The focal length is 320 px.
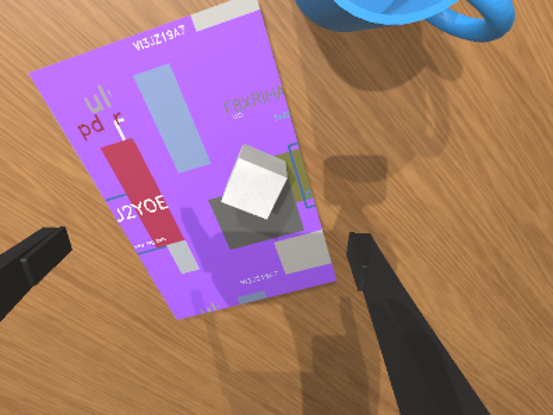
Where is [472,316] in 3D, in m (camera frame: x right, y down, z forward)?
(0.182, 0.101, 0.300)

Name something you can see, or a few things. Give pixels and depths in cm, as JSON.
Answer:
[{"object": "cube", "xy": [254, 182], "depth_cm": 19.1}, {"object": "book", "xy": [183, 151], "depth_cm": 21.3}]

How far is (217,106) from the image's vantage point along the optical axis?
20.1 centimetres

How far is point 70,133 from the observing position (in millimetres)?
207

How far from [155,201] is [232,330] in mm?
147

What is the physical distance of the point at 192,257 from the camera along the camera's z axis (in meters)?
0.251

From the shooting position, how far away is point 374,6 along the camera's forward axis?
0.185m

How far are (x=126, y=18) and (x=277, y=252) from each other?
0.590ft

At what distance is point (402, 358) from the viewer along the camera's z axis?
7.6 cm

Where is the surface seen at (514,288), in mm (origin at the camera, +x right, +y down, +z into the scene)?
(210, 72, 286)

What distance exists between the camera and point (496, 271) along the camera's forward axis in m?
0.277

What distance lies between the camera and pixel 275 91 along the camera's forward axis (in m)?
0.197

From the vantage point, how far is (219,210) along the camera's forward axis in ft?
0.764
